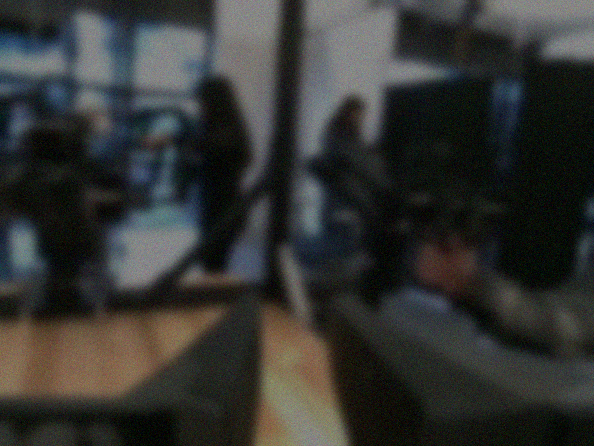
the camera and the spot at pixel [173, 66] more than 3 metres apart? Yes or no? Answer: Yes
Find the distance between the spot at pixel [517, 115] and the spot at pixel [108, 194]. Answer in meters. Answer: 3.07
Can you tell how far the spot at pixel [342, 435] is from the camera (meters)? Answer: 0.46
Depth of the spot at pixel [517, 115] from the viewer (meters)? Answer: 3.04
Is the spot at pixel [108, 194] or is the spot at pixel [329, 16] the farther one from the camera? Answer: spot at pixel [329, 16]
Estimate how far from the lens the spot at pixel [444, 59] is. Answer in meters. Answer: 5.07
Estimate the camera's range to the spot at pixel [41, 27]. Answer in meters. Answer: 3.81
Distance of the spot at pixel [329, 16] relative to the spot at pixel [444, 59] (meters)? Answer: 1.39
